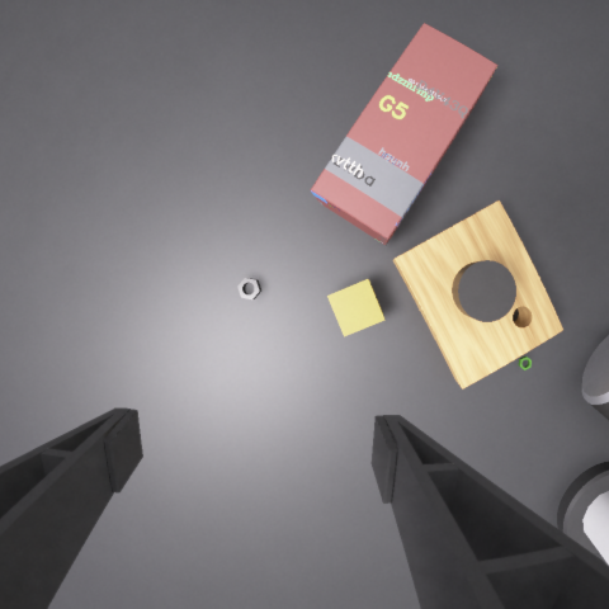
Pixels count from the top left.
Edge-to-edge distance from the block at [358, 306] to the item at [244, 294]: 2 inches
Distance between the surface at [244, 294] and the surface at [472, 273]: 7 inches
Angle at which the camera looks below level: 81°
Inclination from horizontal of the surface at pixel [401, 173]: 0°
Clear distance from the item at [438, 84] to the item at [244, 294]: 3 inches
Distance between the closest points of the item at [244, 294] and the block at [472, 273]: 4 inches
